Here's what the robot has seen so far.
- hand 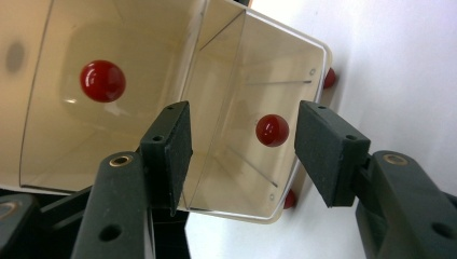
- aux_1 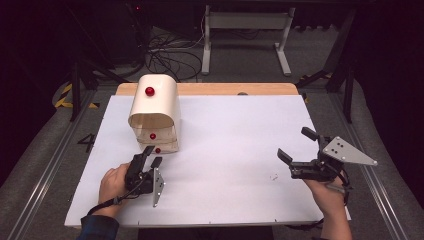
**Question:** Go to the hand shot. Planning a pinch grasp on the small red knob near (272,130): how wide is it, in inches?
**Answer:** 0.7

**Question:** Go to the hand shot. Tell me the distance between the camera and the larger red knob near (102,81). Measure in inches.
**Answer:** 3.6

